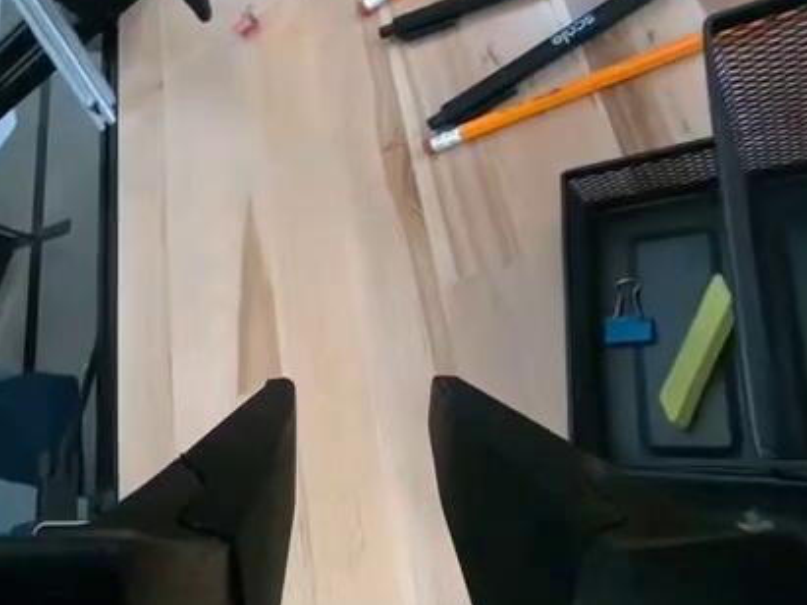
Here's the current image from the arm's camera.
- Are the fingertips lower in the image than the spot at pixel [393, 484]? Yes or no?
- No.
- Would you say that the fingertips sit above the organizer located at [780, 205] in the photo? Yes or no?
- No.
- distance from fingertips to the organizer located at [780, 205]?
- 19.0 centimeters in a straight line.
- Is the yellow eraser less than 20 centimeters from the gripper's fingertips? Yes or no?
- yes
